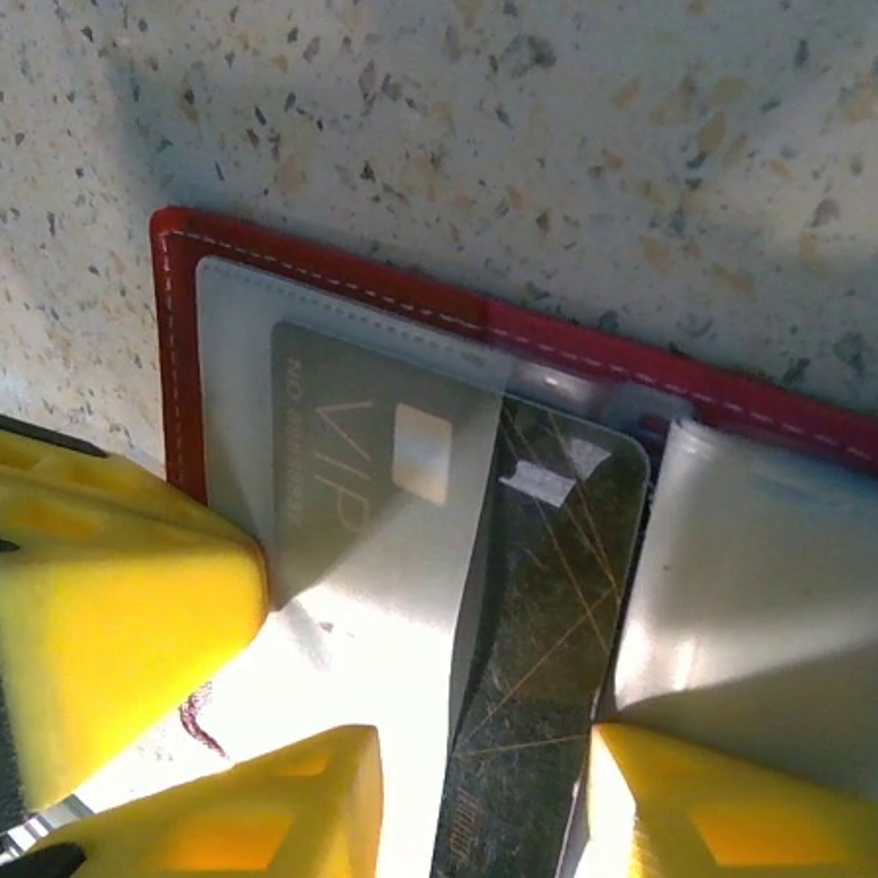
Must the end effector translate rightward to align with the grey card seen at column 363, row 471? Write 1 for yes and 0 for no. 0
what depth is the grey card seen at column 363, row 471 at
Give it in mm. Roughly is fine. Say it as you would aloud. ninety-nine millimetres
How far do the arm's fingertips sit from the dark card seen at column 539, row 647 (mm)? Roughly is fine. Say it as you would aloud. sixteen millimetres
For pointing straight at the grey card seen at column 363, row 471, is the needed shift up or down in the camera frame? up
